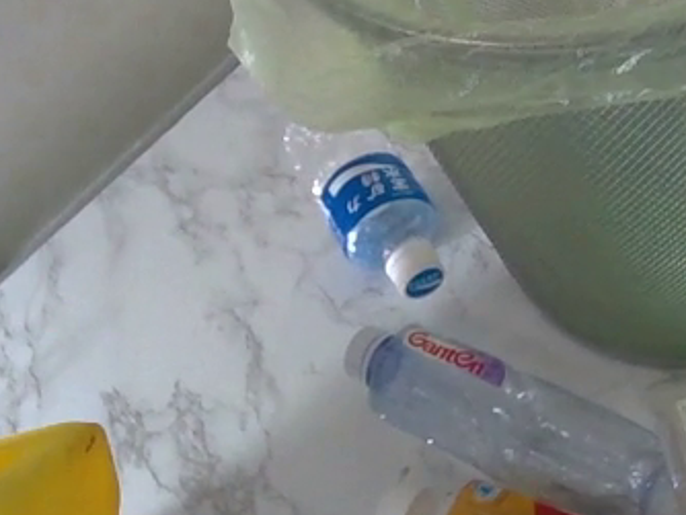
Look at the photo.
The blue-capped bottle sits 395 mm from the gripper's fingertips.
